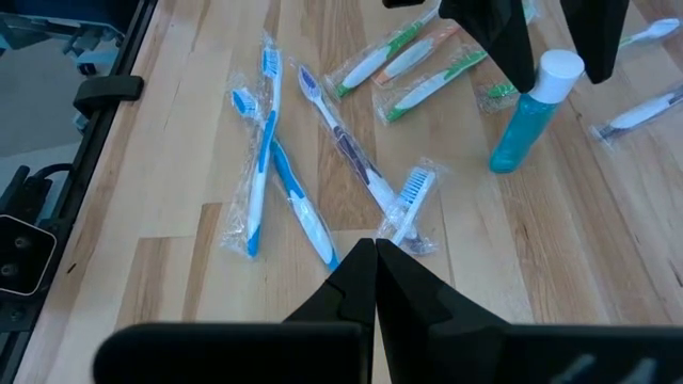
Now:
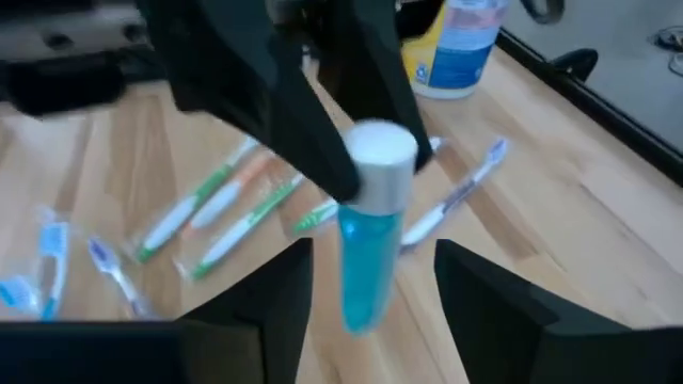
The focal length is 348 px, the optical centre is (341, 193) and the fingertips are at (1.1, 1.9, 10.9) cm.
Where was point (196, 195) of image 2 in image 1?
[389, 46]
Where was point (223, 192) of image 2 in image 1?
[415, 47]
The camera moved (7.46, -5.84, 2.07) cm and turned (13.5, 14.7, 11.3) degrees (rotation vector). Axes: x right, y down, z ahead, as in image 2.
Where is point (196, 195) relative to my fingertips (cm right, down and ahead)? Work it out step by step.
Same point in image 1: (389, 46)
Lens distortion: small
With the camera's turn undone = (389, 46) rotated by (-13.5, -14.7, -11.3) degrees = (279, 137)
Disparity in x = 279 − 196 = 83 px
Pixels from centre = 279 − 341 = -62 px
Depth = (focal length × move right − pixels from centre × move ahead) / disparity = (348 × 7.46 − (-62) × 2.07) / 83 = (2596.08 − (-128.34)) / 83 = 2724.42 / 83 = 32.8 cm
Right of the camera = (x − centre x) × depth / focal length = (196 − 341) × 32.8 / 348 = -13.7 cm
Down from the camera = (y − centre y) × depth / focal length = (195 − 193) × 32.8 / 348 = 0.2 cm
From the fingertips = (right, down, depth) − fingertips = (-13.7, 0.2, 32.8) − (1.1, 1.9, 10.9) = (-14.8, -1.7, 21.9) cm
Would closing now pinch that exact spot? no
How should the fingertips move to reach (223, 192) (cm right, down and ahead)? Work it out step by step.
Same point in image 1: (415, 47)
Lens distortion: small
With the camera's turn undone = (415, 47) rotated by (-13.5, -14.7, -11.3) degrees = (303, 135)
Disparity in x = 303 − 223 = 80 px
Pixels from centre = 303 − 341 = -38 px
Depth = (focal length × move right − pixels from centre × move ahead) / disparity = (348 × 7.46 − (-38) × 2.07) / 80 = (2596.08 − (-78.66)) / 80 = 2674.74 / 80 = 33.4 cm
Right of the camera = (x − centre x) × depth / focal length = (223 − 341) × 33.4 / 348 = -11.3 cm
Down from the camera = (y − centre y) × depth / focal length = (192 − 193) × 33.4 / 348 = -0.1 cm
From the fingertips = (right, down, depth) − fingertips = (-11.3, -0.1, 33.4) − (1.1, 1.9, 10.9) = (-12.4, -2.0, 22.5) cm
Would closing now pinch that exact spot? no
